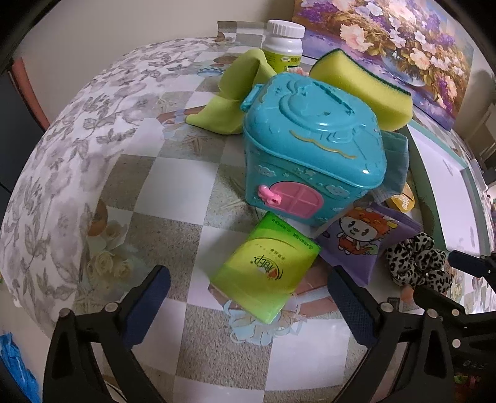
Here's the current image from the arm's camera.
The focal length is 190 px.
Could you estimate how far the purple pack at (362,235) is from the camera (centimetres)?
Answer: ~11.2 centimetres
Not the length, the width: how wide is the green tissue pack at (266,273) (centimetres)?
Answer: ~4.6 centimetres
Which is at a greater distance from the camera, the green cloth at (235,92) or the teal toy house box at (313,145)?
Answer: the green cloth
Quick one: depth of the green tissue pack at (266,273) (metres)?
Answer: ~0.112 metres
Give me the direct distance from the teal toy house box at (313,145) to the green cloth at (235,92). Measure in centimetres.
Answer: ~16.9 centimetres
